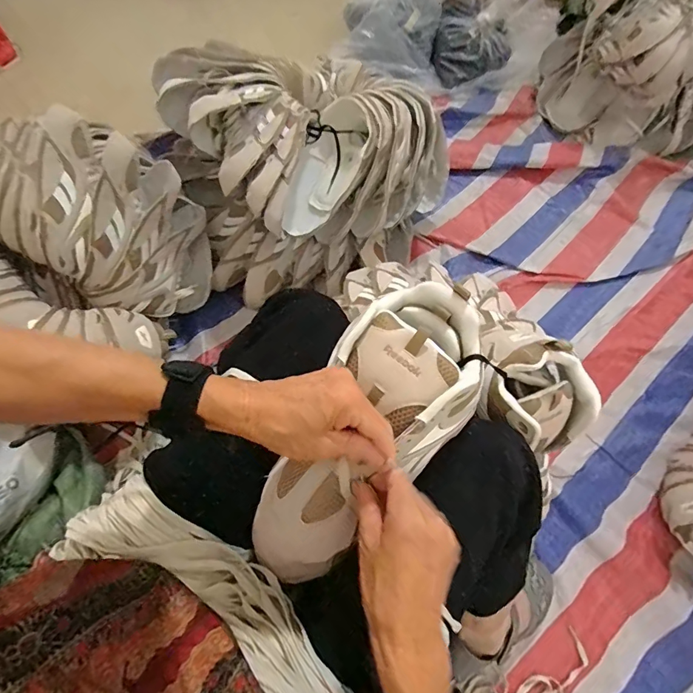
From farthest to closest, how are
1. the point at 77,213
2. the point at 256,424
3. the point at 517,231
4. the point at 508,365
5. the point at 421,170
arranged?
the point at 517,231, the point at 421,170, the point at 77,213, the point at 508,365, the point at 256,424

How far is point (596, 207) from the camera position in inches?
39.19

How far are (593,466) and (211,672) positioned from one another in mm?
701

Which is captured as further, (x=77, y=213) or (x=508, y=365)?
(x=77, y=213)

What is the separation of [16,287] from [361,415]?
63.3 cm

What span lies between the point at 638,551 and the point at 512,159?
856 millimetres

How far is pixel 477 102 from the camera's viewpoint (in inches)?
45.46

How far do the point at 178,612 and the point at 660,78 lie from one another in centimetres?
121.4

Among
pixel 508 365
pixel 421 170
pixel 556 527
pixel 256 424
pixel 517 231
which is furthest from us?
pixel 517 231

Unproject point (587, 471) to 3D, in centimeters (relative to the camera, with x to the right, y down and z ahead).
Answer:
(42.3, 22.0, 75.3)

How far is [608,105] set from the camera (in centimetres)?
112.6

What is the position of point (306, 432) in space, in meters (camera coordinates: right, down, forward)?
(-0.027, 0.058, 0.286)

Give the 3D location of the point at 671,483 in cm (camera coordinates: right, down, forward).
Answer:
(53.4, 22.5, 70.4)

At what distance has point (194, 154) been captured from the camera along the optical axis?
845 millimetres

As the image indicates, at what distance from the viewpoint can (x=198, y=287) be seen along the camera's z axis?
30.87 inches

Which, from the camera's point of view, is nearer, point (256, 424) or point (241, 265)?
point (256, 424)

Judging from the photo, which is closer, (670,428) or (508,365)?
(508,365)

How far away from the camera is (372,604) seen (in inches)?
10.97

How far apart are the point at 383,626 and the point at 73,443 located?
0.630 meters

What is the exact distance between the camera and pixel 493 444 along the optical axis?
16.64 inches

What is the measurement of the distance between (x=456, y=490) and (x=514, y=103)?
1.107 metres

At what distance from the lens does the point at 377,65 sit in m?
1.029

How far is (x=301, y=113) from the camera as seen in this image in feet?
2.376
